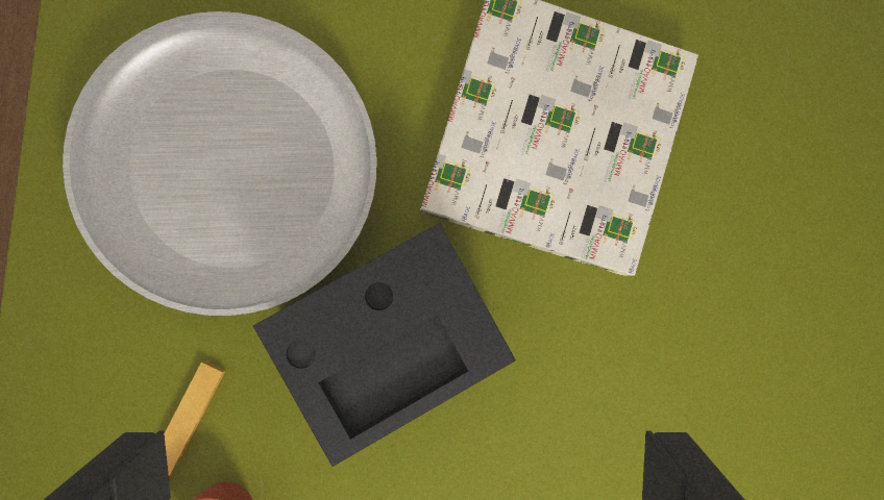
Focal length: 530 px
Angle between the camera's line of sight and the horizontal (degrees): 86
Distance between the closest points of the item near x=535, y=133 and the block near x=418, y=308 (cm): 1
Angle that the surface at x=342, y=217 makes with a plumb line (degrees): 65
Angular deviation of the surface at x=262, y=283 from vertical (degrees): 65
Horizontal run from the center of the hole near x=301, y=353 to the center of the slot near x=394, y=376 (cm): 5
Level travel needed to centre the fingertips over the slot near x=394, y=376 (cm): 3
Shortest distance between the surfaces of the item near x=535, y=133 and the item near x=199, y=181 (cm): 3
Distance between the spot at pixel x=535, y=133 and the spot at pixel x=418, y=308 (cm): 15
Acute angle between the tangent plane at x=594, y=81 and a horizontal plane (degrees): 0
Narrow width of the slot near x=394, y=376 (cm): 4
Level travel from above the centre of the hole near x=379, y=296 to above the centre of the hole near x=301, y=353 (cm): 5
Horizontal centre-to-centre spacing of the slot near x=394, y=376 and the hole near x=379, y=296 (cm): 5
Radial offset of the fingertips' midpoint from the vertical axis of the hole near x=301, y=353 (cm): 6
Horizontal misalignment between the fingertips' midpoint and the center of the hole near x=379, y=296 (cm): 2
